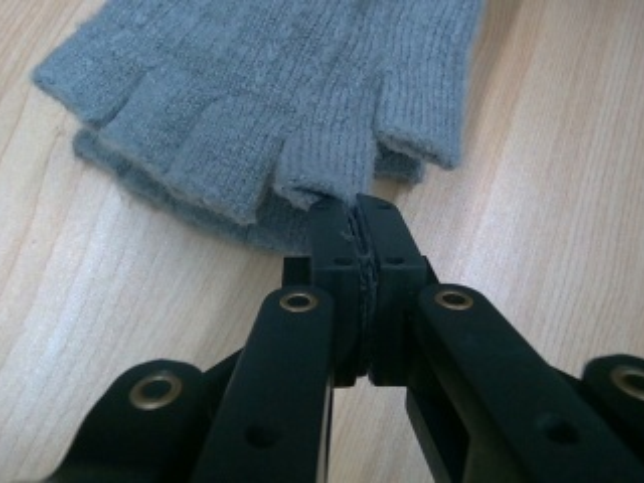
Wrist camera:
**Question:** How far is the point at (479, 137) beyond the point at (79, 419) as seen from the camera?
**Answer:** approx. 3.4 centimetres

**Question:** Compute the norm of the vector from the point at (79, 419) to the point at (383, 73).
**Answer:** approx. 14.5 centimetres

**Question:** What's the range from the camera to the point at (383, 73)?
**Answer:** approx. 14.5 centimetres

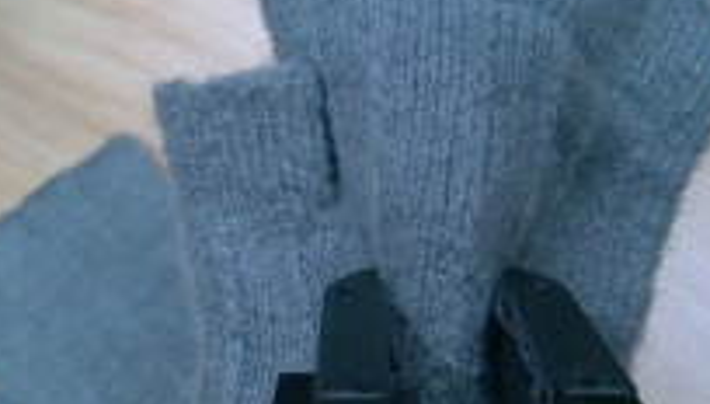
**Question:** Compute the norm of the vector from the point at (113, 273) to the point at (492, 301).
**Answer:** approx. 17.5 centimetres

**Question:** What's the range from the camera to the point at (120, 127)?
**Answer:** approx. 26.8 centimetres

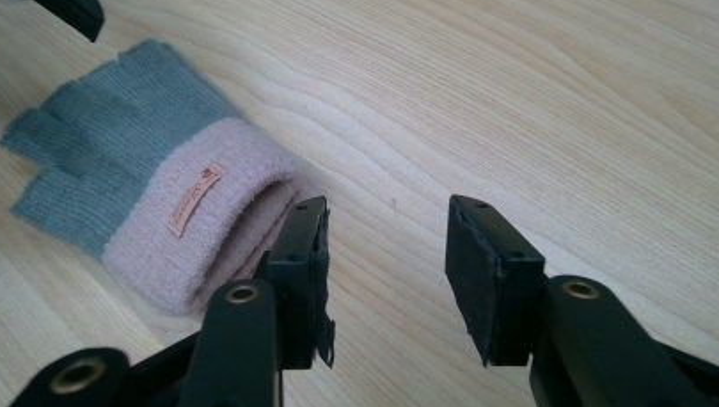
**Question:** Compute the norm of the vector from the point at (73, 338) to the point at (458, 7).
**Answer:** approx. 26.9 centimetres

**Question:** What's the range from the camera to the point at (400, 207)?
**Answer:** approx. 18.8 centimetres

